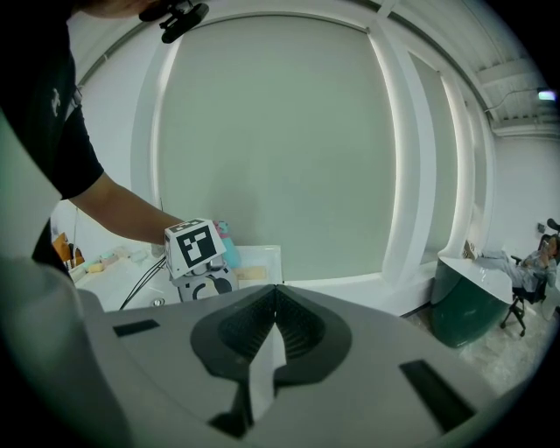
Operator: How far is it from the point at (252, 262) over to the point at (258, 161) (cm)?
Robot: approximately 48.5 cm
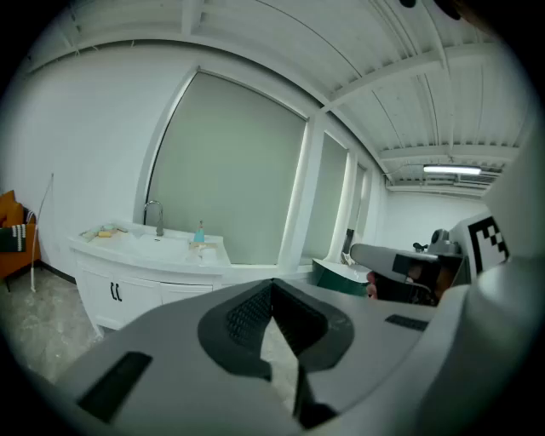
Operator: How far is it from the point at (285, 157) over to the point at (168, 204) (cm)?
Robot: approximately 133.8 cm
